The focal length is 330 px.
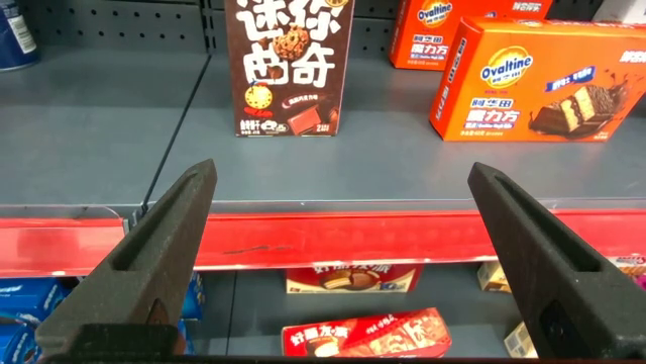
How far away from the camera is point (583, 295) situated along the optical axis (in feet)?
0.229

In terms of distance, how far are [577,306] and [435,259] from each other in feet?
0.631

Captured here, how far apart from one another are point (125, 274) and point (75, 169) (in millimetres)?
228

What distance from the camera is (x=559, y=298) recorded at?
0.249 ft

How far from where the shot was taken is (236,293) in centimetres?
64.1

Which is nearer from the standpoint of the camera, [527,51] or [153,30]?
[527,51]

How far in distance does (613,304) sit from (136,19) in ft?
1.698

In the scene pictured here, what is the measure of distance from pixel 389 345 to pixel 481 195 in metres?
0.432

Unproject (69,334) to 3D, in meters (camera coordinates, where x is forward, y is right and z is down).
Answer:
(0.060, -0.047, 0.028)

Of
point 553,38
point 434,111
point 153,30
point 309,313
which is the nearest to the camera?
point 553,38

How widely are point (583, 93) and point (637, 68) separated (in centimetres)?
4.5

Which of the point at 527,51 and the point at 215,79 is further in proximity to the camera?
the point at 215,79

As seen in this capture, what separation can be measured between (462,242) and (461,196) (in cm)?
3.5

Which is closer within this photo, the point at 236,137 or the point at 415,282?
the point at 236,137

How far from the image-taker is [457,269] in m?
0.713

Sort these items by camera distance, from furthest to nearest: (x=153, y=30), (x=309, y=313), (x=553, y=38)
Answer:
1. (x=309, y=313)
2. (x=153, y=30)
3. (x=553, y=38)

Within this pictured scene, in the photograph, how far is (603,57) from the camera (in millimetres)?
278

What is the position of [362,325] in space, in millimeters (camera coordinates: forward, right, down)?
(500, 63, 216)

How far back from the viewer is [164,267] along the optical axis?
0.264ft

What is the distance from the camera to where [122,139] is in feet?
0.923

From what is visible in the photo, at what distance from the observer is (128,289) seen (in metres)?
0.070

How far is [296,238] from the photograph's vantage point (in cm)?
23.9

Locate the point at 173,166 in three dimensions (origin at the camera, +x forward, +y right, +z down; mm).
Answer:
(258, -117, -13)
